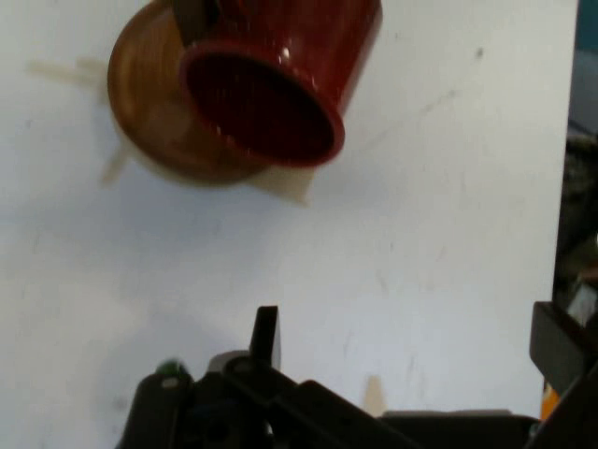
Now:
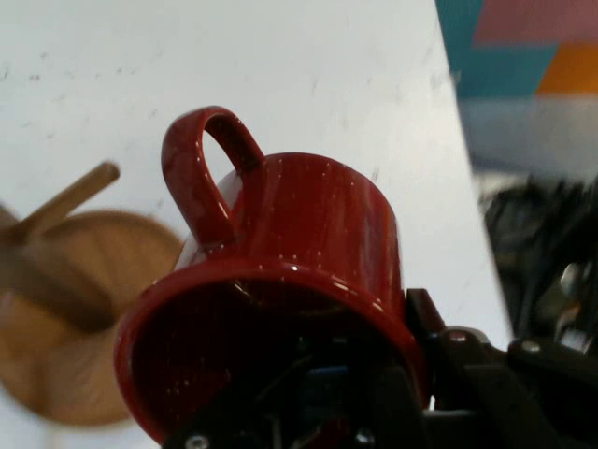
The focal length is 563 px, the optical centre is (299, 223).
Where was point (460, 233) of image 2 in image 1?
[543, 129]
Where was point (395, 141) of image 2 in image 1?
[507, 28]
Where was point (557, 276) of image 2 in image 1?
[591, 233]
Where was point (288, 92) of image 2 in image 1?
out of view
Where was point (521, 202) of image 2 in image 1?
[580, 157]
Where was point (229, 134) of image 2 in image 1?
out of view
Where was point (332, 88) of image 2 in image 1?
out of view
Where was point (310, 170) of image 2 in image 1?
out of view
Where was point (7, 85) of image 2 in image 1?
out of view
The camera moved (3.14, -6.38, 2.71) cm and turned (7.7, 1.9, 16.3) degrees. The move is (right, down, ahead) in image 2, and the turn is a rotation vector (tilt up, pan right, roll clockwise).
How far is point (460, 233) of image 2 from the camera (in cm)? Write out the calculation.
Same point in image 1: (543, 129)
Lens distortion: small
Without the rotation = (543, 129) rotated by (-7.7, -1.9, -16.3) degrees = (492, 146)
Shift in y = 146 - 233 = -87 px
Pixels from centre = 146 - 223 = -77 px
Depth = (focal length * move down - pixels from centre * move ahead) / shift = (563 * (-6.38) - (-77) * 2.71) / (-87) = (-3591.94 - (-208.67)) / (-87) = -3383.27 / (-87) = 38.9 cm
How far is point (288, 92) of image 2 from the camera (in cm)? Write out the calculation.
Same point in image 1: out of view, so can't triangulate
Depth by eye ~ 46.0 cm
